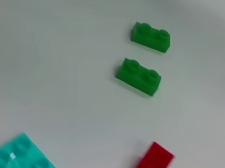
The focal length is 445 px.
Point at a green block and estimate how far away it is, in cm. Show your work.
Pixel: (150, 36)
Edges: (131, 29), (170, 44)
Size in the image = sqrt((170 - 131)^2 + (44 - 29)^2) = 42 px
Real size ≈ 3.4 cm
Depth = focal length * real size / size in the image = 445 * 3.4 / 42 = 36.0 cm
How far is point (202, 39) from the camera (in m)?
0.405
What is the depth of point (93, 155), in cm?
27.9
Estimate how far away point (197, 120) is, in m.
0.329
